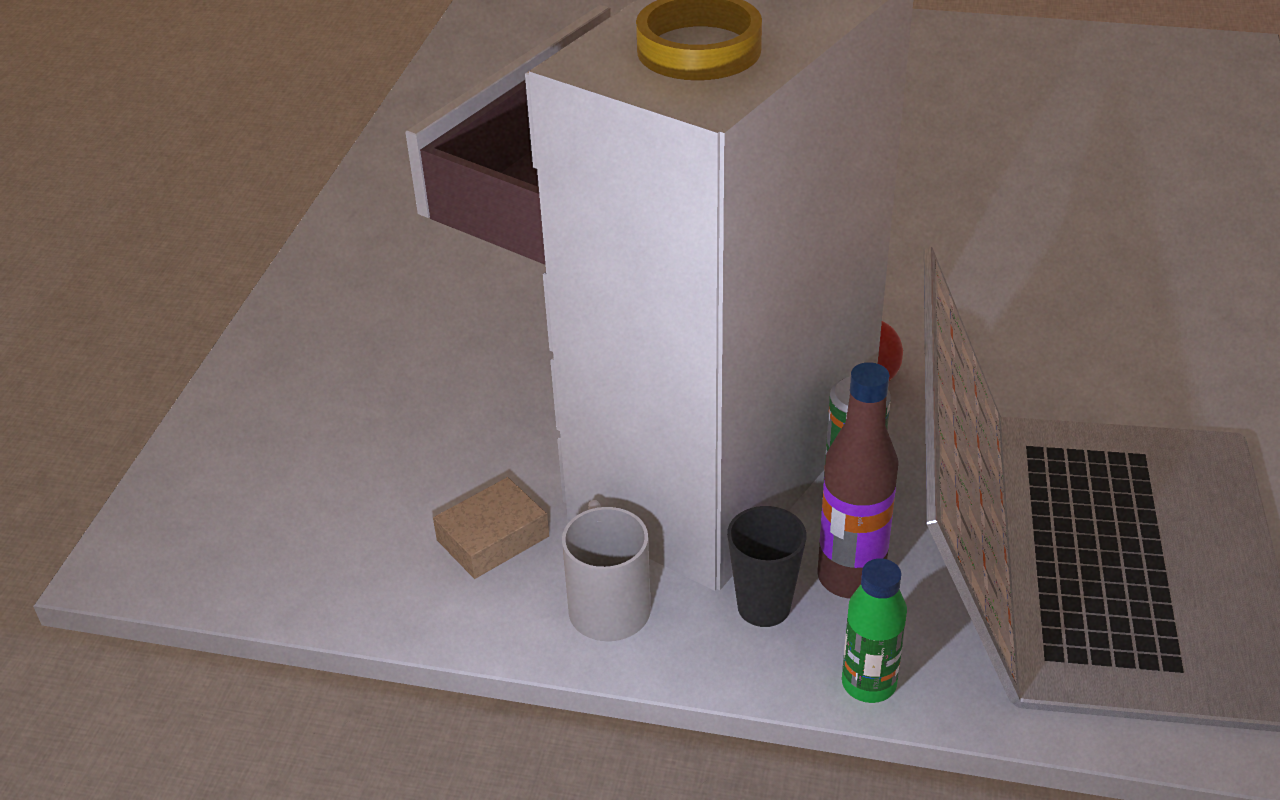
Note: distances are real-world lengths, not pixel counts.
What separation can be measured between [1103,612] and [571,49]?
0.65 m

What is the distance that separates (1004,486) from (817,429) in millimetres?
183

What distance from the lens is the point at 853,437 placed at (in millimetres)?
1190

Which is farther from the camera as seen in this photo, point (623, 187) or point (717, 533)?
point (717, 533)

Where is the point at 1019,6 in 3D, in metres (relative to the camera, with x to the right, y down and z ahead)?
(0.900, -0.933, 3.493)

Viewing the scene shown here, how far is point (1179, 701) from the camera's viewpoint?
3.881ft

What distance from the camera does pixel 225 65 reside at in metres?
3.38

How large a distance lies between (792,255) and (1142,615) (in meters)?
0.43

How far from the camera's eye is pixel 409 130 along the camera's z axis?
1.21 metres

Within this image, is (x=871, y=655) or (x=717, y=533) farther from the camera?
(x=717, y=533)

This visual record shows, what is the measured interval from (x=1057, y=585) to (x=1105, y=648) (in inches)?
2.95

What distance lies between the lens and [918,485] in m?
1.40

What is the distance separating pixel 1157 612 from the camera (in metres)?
1.25

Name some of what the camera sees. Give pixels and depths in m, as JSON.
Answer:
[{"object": "cup", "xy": [765, 579], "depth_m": 1.219}, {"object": "mug", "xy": [609, 589], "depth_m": 1.220}]

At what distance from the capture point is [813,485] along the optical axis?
1400 mm

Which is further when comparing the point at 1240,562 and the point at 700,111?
the point at 1240,562

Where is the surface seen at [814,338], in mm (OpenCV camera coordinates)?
(151, -53, 1272)

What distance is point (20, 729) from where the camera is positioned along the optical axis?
1976 mm
